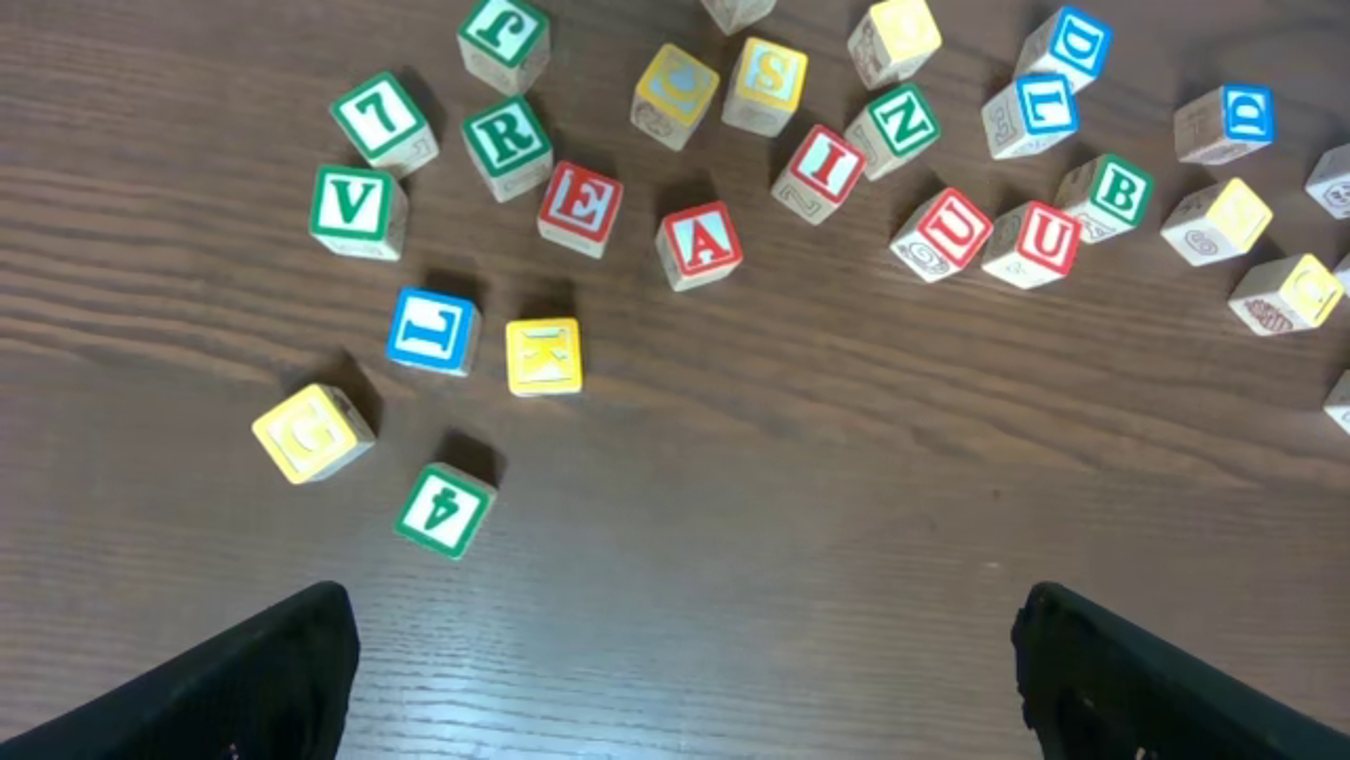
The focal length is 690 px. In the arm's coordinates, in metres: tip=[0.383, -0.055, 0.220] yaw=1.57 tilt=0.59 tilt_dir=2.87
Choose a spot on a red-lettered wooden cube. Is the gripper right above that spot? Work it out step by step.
Red-lettered wooden cube: pixel (943, 233)
Going straight down, the gripper lands at: (589, 508)
Gap right in the picture ≈ 0.161 m
Gap up in the picture ≈ 0.130 m
Picture right, in the arm's axes = (cos(yaw), sin(yaw)) = (cos(1.57), sin(1.57)) = (0.001, 1.000)
Picture up, in the arm's axes = (-sin(yaw), cos(yaw)) = (-1.000, 0.001)
Move = gap right × picture right + gap up × picture up = 0.161 × (0.001, 1.000) + 0.130 × (-1.000, 0.001) = (-0.130, 0.161) m
Goal = tip + move = (0.383, -0.055) + (-0.130, 0.161) = (0.253, 0.106) m
Distance to move = √((-0.130)² + 0.161²) = 0.207 m
Lined up (within 0.02 m)? 0.207 ≥ 0.02, so no
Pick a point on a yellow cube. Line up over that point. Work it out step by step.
Yellow cube: pixel (541, 338)
Going straight down, the gripper lands at: (589, 508)
Gap right in the picture ≈ -0.024 m
Gap up in the picture ≈ 0.073 m
Picture right, in the arm's axes = (cos(yaw), sin(yaw)) = (cos(1.57), sin(1.57)) = (0.001, 1.000)
Picture up, in the arm's axes = (-sin(yaw), cos(yaw)) = (-1.000, 0.001)
Move = gap right × picture right + gap up × picture up = -0.024 × (0.001, 1.000) + 0.073 × (-1.000, 0.001) = (-0.073, -0.024) m
Goal = tip + move = (0.383, -0.055) + (-0.073, -0.024) = (0.310, -0.079) m
Distance to move = √((-0.073)² + (-0.024)²) = 0.077 m
Already lined up (within 0.02 m)? 0.077 ≥ 0.02, so no
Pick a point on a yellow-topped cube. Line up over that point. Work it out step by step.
Yellow-topped cube: pixel (766, 87)
Going straight down, the gripper lands at: (589, 508)
Gap right in the picture ≈ 0.074 m
Gap up in the picture ≈ 0.194 m
Picture right, in the arm's axes = (cos(yaw), sin(yaw)) = (cos(1.57), sin(1.57)) = (0.001, 1.000)
Picture up, in the arm's axes = (-sin(yaw), cos(yaw)) = (-1.000, 0.001)
Move = gap right × picture right + gap up × picture up = 0.074 × (0.001, 1.000) + 0.194 × (-1.000, 0.001) = (-0.194, 0.074) m
Goal = tip + move = (0.383, -0.055) + (-0.194, 0.074) = (0.189, 0.019) m
Distance to move = √((-0.194)² + 0.074²) = 0.208 m
Already lined up (within 0.02 m)? 0.208 ≥ 0.02, so no
